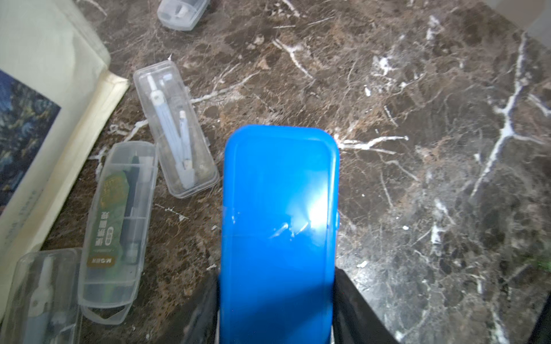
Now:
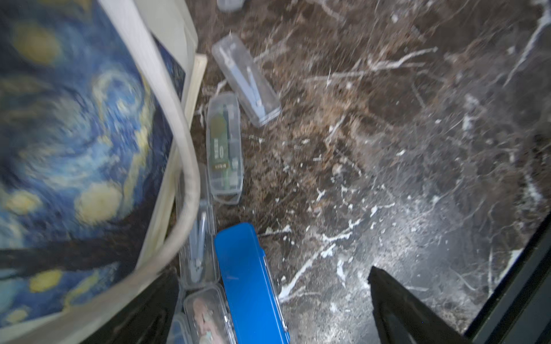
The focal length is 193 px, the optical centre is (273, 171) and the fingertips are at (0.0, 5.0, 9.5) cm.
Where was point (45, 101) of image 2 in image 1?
out of view
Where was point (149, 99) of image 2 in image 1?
out of view
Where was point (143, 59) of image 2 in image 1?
out of view
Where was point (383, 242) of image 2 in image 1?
out of view
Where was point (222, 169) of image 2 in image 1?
[104, 265]
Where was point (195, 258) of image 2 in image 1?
out of view
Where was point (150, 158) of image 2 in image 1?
out of view
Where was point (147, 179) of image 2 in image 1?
out of view
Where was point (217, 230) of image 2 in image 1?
out of view
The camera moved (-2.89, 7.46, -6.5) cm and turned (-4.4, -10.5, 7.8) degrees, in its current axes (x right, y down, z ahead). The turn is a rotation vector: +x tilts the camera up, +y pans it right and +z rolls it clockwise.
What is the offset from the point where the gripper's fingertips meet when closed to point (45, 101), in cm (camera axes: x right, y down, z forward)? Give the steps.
Match in image 1: out of view, so can't triangulate
Estimated depth ≈ 11.7 cm
Right of the camera ≈ -13.8 cm
Down from the camera ≈ -4.0 cm
Offset = (right, down, depth) − fingertips = (-13.8, -4.0, 11.7) − (0.0, 5.0, 9.5) = (-13.8, -9.0, 2.2) cm
Between the fingers? no
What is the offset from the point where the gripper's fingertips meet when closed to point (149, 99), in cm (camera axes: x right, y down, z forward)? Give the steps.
Match in image 1: out of view, so can't triangulate
Estimated depth ≈ 17.2 cm
Right of the camera ≈ -11.0 cm
Down from the camera ≈ -6.0 cm
Offset = (right, down, depth) − fingertips = (-11.0, -6.0, 17.2) − (0.0, 5.0, 9.5) = (-11.0, -11.0, 7.7) cm
Between the fingers? no
